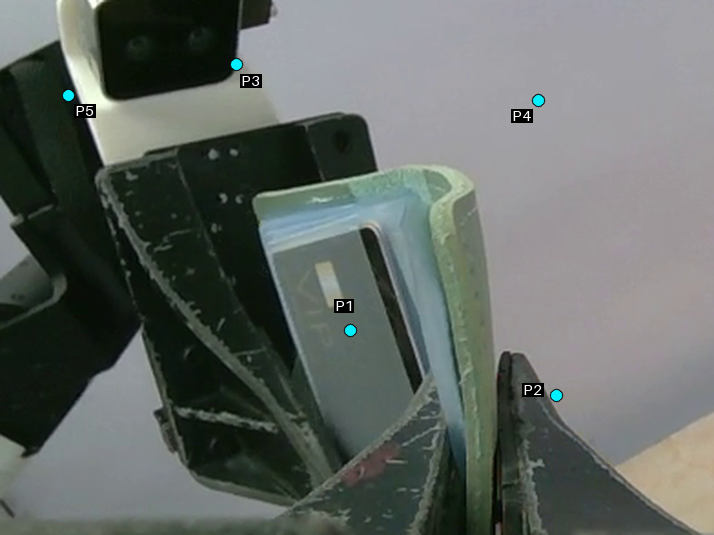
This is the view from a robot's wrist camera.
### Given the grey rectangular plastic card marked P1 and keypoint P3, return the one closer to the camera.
the grey rectangular plastic card marked P1

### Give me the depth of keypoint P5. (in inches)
roughly 12.1 in

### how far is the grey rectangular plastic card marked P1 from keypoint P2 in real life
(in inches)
roughly 25.7 in

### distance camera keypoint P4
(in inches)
roughly 27.1 in

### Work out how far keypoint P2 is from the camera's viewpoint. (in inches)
roughly 30.8 in

